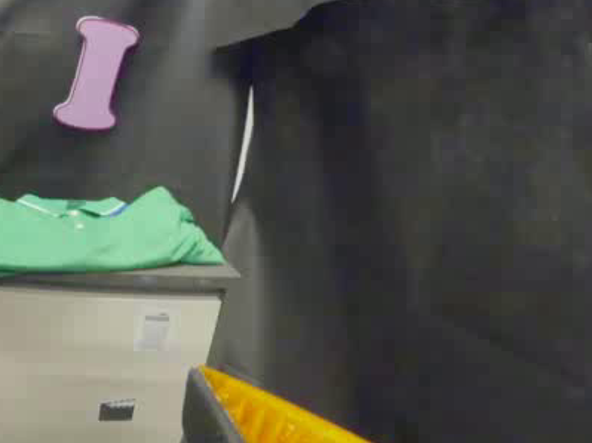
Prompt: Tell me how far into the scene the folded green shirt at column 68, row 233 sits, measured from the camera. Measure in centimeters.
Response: 48.6 cm.

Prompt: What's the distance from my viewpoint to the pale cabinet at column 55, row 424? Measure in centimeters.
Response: 47.5 cm.

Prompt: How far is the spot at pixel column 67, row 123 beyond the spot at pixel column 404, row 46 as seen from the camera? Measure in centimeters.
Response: 25.6 cm.

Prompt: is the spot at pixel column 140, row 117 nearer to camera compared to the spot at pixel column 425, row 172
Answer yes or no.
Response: No.

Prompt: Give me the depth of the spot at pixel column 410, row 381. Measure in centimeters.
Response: 68.4 cm.

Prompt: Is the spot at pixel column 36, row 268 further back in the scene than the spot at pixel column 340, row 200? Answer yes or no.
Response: No.

